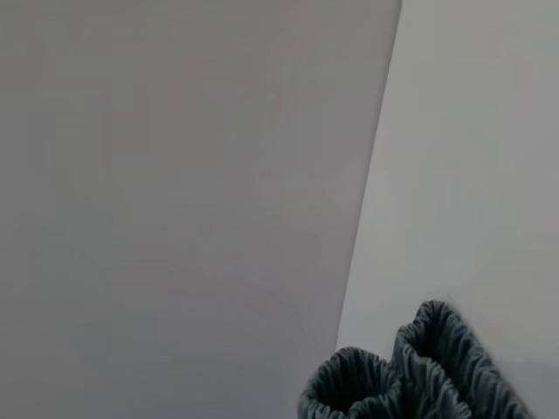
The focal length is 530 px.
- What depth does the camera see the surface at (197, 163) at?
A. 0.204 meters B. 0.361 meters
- B. 0.361 meters
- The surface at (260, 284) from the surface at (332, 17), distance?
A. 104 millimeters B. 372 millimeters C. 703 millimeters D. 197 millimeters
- D. 197 millimeters
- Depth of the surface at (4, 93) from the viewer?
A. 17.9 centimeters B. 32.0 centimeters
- B. 32.0 centimeters
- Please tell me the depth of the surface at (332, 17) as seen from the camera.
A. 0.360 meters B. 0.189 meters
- A. 0.360 meters
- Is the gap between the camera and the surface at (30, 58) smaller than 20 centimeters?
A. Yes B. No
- B. No
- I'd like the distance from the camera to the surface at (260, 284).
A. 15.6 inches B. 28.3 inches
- A. 15.6 inches
